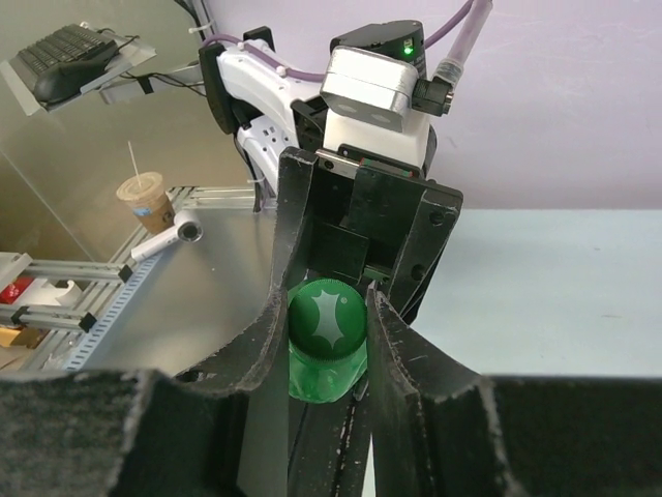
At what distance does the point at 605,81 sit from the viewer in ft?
2.111

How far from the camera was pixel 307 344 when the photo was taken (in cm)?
13.0

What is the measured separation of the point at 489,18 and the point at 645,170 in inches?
15.92

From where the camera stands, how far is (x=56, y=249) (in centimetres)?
169.8

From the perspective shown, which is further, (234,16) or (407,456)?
(234,16)

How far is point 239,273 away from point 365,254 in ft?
1.812

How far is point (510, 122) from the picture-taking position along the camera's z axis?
2.375 feet

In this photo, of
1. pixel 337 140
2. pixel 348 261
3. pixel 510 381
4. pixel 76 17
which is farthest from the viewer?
pixel 76 17

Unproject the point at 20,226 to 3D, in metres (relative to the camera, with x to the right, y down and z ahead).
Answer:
(-1.301, -0.102, 1.649)

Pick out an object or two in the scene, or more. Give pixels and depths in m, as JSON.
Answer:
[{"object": "green cap", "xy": [326, 320], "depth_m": 0.133}]

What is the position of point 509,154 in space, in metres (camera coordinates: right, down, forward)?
(0.331, -0.183, 0.767)

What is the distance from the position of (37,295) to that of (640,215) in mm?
1177

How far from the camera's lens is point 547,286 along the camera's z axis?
0.636 metres

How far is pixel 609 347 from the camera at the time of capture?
1.787ft

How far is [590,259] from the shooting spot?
2.167ft

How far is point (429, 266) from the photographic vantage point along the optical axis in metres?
0.231

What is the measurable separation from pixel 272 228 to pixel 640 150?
70.4 cm

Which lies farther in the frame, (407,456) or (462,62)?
(462,62)
